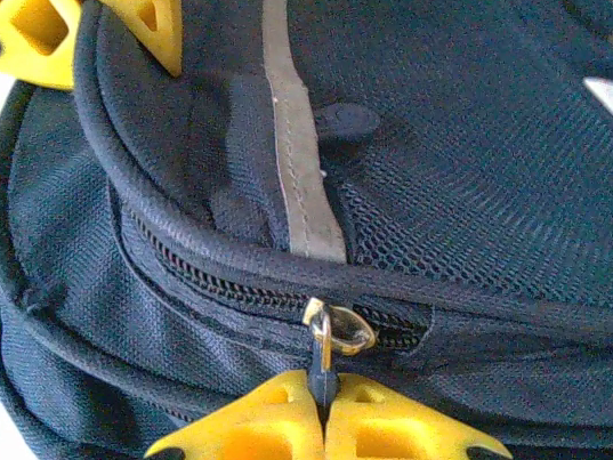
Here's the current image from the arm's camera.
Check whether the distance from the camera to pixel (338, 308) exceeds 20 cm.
No.

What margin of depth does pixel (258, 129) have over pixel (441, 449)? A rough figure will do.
About 4 cm further away.

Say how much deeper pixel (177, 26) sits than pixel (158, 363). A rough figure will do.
2 cm behind.

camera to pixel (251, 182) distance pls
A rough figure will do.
Roughly 9 cm from the viewpoint.

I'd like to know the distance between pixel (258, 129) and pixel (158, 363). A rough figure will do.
Estimated: 5 cm.

